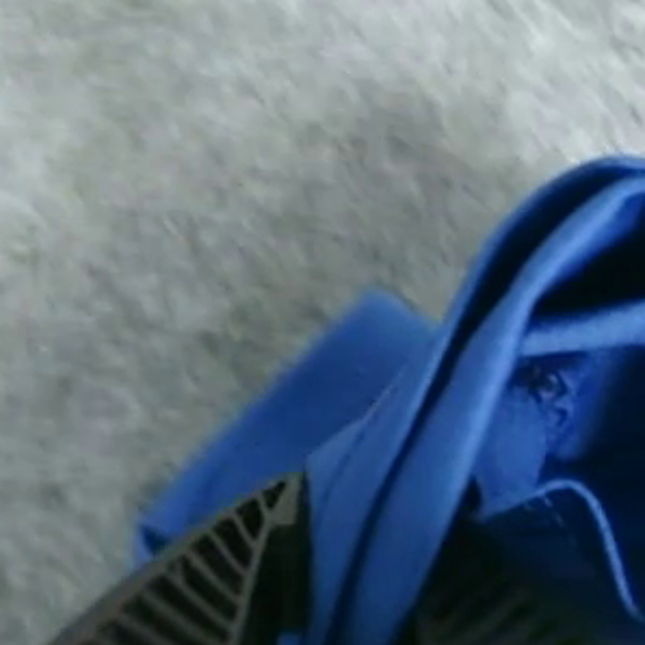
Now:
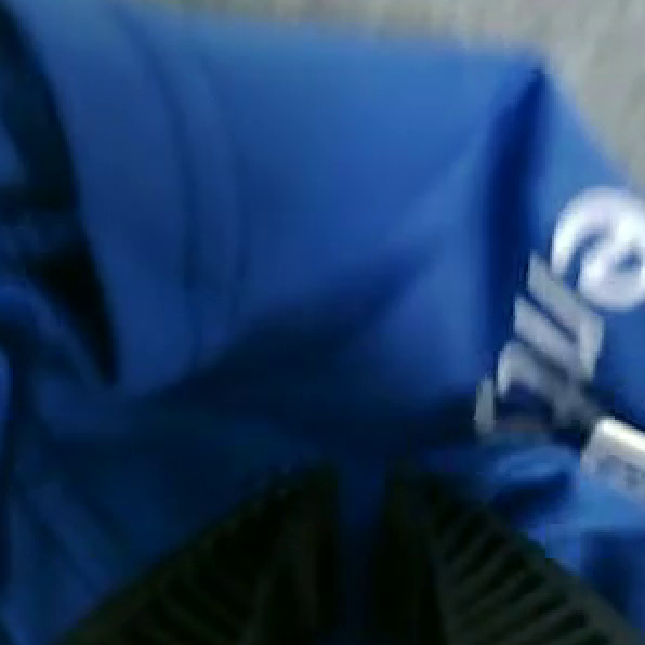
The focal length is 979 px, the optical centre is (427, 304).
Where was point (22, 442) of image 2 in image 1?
hidden
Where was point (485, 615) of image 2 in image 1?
on the gripper
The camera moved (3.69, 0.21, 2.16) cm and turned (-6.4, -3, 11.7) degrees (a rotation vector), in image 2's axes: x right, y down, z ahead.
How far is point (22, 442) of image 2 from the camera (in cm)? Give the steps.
Same point in image 1: hidden, so can't triangulate
Depth ≈ 13.3 cm
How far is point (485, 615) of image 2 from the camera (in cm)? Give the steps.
Same point in image 1: it moves with the camera, so can't triangulate
Depth ≈ 9.9 cm
